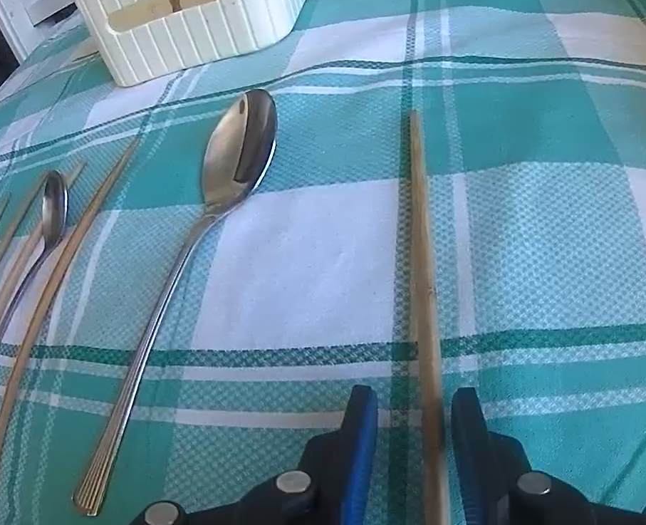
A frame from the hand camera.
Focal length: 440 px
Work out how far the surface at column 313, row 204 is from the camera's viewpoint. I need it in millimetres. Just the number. 185
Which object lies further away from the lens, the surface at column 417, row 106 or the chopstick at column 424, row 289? surface at column 417, row 106
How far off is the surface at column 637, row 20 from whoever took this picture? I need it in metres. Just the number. 0.223
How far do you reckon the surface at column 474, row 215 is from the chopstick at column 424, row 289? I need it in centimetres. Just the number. 3.8
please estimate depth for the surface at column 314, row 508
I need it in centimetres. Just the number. 7.3
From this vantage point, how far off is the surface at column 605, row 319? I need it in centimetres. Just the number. 12.4
